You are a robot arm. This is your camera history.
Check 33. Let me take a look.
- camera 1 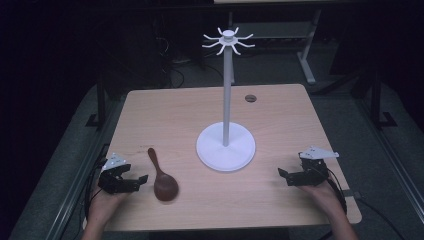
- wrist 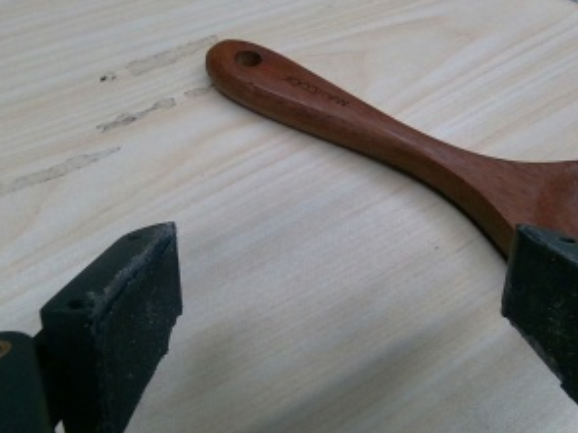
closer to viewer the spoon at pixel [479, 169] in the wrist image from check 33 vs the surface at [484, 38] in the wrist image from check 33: The spoon at pixel [479, 169] in the wrist image from check 33.
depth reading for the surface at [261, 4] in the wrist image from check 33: 19.0 centimeters.
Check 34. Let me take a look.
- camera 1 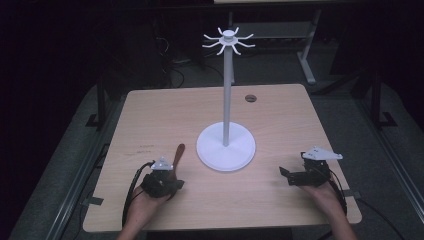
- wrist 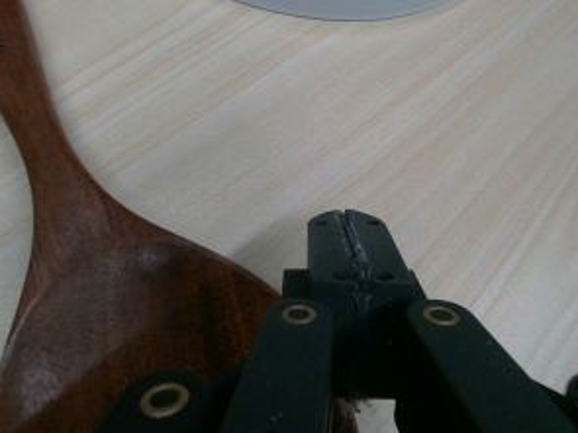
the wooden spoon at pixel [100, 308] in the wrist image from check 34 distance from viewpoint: 9.0 centimeters.
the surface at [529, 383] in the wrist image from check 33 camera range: 11.2 centimeters.
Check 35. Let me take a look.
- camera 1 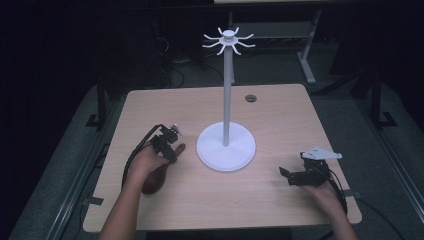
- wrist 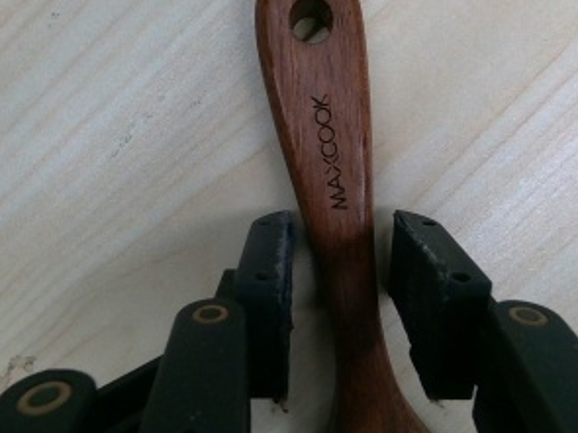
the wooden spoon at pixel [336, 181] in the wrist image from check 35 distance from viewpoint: 8.5 centimeters.
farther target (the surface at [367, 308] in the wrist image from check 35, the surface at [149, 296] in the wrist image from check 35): The surface at [149, 296] in the wrist image from check 35.
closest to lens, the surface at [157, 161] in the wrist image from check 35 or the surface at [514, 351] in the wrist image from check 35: The surface at [514, 351] in the wrist image from check 35.
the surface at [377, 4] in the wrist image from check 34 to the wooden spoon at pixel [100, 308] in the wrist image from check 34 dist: 14.7 centimeters.
